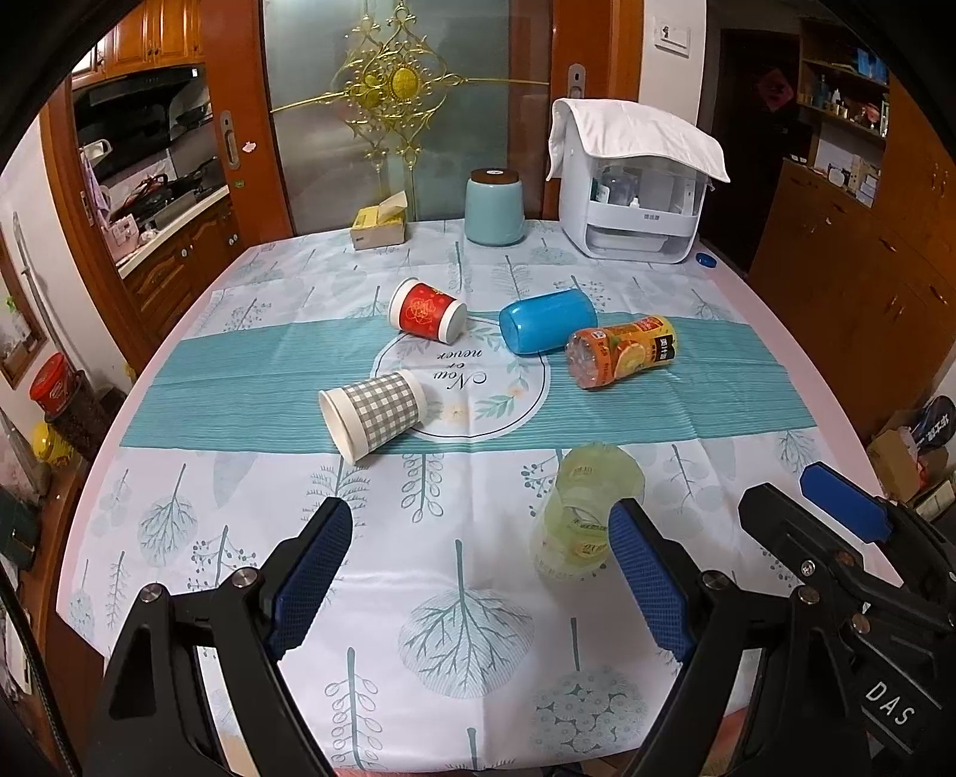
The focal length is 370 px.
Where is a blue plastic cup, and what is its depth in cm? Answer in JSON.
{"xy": [539, 324], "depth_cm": 39.8}
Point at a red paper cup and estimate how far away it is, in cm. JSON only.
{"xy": [423, 311], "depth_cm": 41.2}
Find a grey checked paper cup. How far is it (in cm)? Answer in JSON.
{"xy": [363, 413], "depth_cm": 29.8}
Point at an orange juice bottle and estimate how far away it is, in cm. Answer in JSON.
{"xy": [602, 354], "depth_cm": 35.3}
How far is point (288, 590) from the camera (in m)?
0.070
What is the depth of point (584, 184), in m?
0.512
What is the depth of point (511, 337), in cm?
41.5
